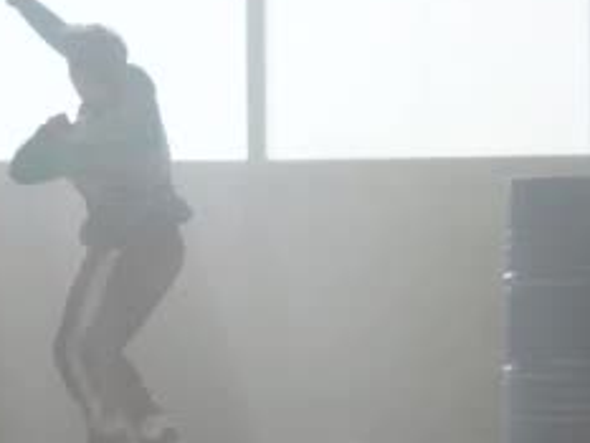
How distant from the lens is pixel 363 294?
11.3 m

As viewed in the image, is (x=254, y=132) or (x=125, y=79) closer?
(x=125, y=79)

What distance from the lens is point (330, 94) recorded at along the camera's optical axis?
11.2m

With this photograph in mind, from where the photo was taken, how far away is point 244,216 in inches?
445

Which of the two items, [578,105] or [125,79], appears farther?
[578,105]

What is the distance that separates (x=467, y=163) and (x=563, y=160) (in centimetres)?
43

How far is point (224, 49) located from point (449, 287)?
4.84 ft

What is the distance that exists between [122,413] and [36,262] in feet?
9.08

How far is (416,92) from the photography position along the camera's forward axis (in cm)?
1117

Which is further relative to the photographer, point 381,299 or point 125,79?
point 381,299

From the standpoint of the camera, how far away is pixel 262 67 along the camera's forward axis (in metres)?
11.2

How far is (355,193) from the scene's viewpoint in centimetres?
1127

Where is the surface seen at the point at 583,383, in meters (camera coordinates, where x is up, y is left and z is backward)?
(-0.52, -0.92, -8.02)

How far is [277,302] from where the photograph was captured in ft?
37.2

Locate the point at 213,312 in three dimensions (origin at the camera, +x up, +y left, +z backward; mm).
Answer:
(-413, 367, -11321)

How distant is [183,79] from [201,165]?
396mm

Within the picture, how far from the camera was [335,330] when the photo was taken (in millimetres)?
11316

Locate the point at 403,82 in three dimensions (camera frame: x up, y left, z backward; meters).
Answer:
(0.62, -0.48, -11.15)

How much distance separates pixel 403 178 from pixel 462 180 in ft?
0.86

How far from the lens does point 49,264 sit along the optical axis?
1139 cm

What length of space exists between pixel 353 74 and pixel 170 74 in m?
0.82
